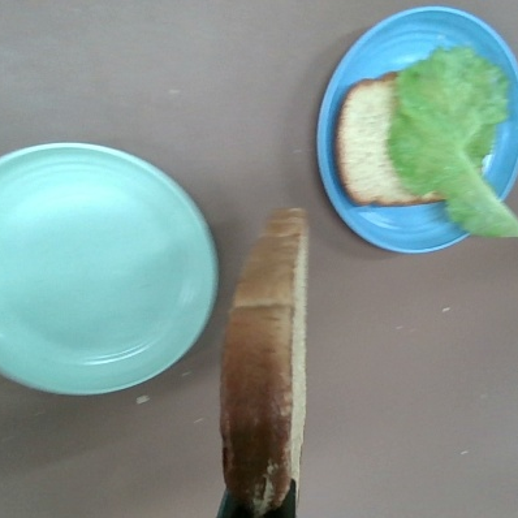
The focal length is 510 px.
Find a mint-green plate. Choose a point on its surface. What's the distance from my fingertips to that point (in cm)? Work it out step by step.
Where the fingertips would meet: at (260, 507), depth ~ 16.4 cm
Mint-green plate: at (74, 271), depth ~ 39.8 cm
Ahead = object depth - fingertip depth = 39.8 - 16.4 = 23.4 cm
Right of the fingertips ~ -16.2 cm
Down from the fingertips ~ -9.8 cm
Distance = sqrt(ahead**2 + right**2 + down**2) = sqrt(23.4**2 + (-16.2)**2 + (-9.8)**2) = 30.1 cm
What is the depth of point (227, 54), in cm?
38.4
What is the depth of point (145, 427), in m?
0.470
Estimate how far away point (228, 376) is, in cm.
12.9
